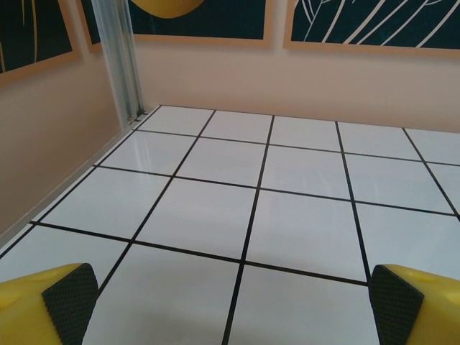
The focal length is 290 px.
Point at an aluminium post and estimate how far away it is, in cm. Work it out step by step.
Pixel: (122, 57)
Opposite edges: (106, 64), (135, 59)
Size in pixels = √((135 - 106)² + (64 - 59)²) = 29 px
Physical size ≈ 5.0 cm
Depth = focal length × physical size / size in pixels = 290 × 5.0 / 29 = 50.0 cm
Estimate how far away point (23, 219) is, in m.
0.27
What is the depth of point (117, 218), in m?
0.27
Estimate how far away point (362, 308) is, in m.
0.20
